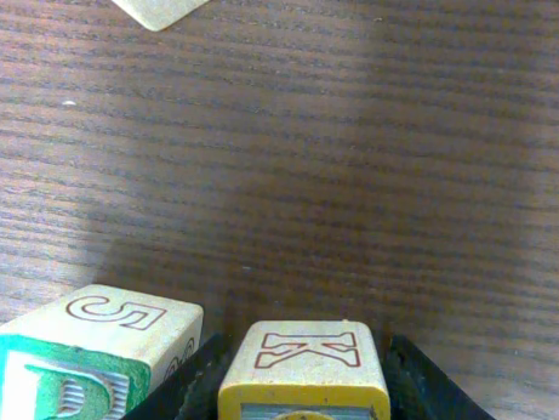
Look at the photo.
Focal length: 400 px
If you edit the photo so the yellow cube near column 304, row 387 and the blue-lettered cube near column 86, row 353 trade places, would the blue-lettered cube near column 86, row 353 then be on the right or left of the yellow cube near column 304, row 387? right
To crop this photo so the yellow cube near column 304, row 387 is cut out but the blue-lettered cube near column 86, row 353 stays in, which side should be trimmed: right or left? right
